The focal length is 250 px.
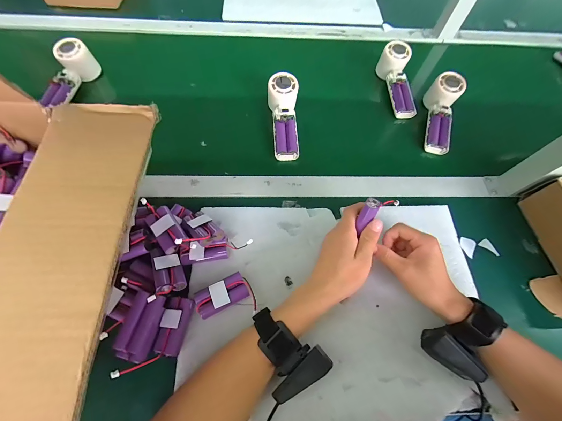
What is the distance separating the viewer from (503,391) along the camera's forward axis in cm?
29.8

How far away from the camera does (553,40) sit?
0.706 meters

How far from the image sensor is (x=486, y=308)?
0.288 meters

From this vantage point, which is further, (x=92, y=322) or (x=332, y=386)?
(x=332, y=386)

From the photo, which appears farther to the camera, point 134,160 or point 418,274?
point 418,274

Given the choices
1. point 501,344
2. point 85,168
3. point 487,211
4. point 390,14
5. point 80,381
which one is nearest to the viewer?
point 80,381

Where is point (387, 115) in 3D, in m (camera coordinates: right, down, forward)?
(0.222, -0.198, 0.522)

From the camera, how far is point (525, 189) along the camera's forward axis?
1.384ft

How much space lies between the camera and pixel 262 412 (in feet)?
0.945

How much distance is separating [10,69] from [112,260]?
3.848 ft

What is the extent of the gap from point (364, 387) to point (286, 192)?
0.945 feet

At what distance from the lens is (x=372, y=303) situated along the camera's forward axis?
13.62 inches

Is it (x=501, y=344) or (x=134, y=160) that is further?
(x=501, y=344)

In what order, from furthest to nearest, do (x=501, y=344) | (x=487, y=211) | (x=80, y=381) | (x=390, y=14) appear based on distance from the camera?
(x=390, y=14), (x=487, y=211), (x=501, y=344), (x=80, y=381)

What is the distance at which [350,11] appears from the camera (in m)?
0.649

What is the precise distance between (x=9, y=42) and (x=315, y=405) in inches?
53.77

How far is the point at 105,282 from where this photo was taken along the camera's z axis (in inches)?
7.80

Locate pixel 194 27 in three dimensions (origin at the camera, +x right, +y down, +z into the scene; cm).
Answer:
(-21.4, -45.1, 61.6)

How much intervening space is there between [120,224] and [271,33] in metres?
0.595

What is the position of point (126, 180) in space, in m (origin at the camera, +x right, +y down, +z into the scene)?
(-0.147, -0.029, 0.237)

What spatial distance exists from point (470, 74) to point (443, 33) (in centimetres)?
22.2

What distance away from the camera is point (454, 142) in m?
0.837

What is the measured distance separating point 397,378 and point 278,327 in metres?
0.166
